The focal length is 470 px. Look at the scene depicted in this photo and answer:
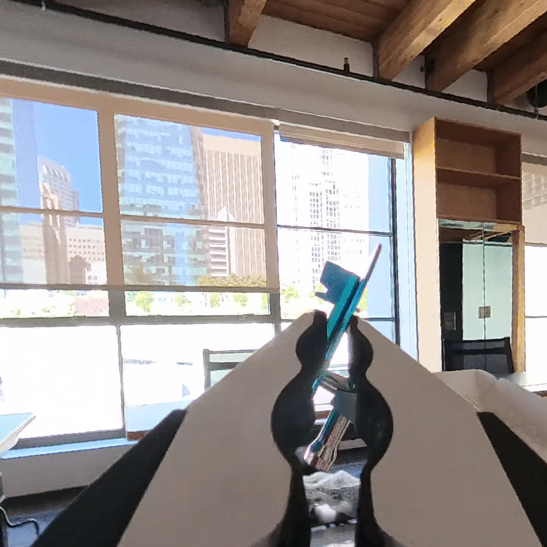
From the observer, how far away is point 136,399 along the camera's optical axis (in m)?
3.675

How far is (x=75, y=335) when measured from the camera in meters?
3.637

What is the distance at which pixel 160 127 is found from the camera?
4.001m

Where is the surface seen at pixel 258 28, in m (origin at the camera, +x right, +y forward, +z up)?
(-0.050, 3.996, 1.750)

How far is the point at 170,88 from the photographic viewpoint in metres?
3.753

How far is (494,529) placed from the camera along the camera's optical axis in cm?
6.1

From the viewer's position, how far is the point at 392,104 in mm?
4258

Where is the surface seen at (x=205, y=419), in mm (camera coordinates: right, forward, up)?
(-13, 93, -30)

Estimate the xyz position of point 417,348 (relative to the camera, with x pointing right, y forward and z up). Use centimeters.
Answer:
(129.9, 400.7, -69.3)

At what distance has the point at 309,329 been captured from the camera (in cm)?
12.2

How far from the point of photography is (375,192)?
448.0 cm

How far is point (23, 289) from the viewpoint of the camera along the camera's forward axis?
11.609ft
